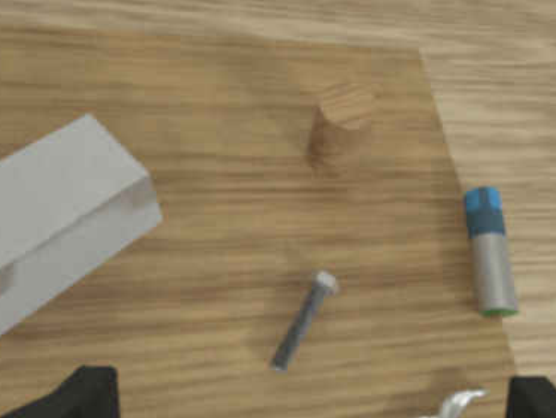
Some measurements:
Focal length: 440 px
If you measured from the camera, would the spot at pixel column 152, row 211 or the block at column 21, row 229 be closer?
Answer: block at column 21, row 229
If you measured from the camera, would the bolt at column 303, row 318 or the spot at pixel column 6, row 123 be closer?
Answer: bolt at column 303, row 318
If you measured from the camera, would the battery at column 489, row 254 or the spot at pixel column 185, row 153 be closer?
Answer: battery at column 489, row 254
